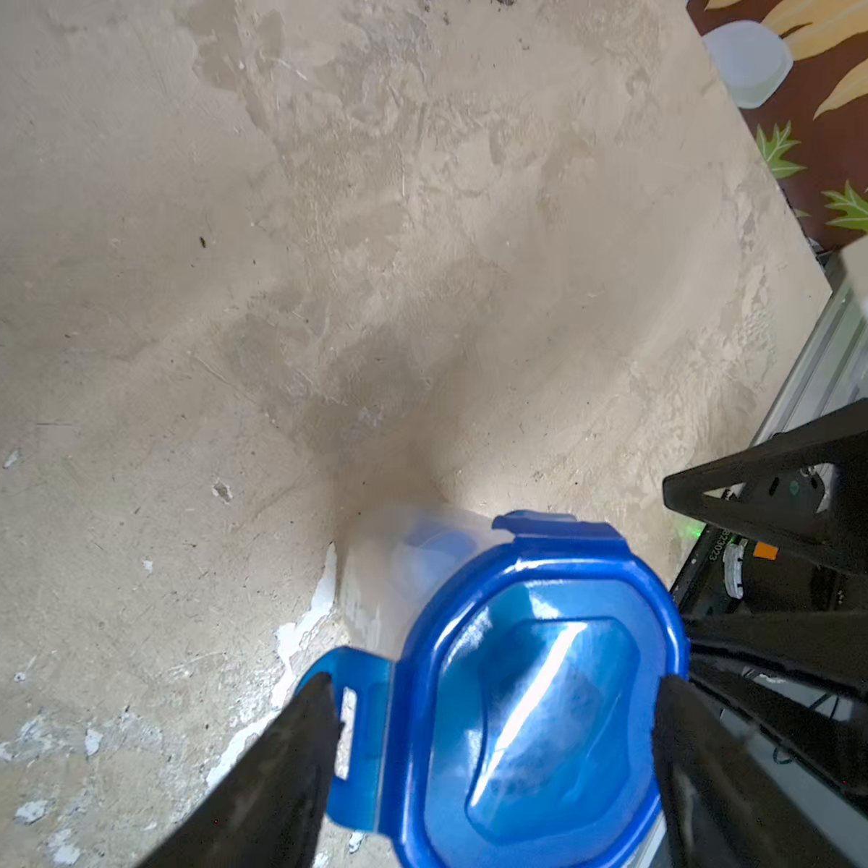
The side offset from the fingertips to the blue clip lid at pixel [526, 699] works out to 0.007 m to the right.
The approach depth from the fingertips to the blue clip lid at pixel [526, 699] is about 0.014 m.
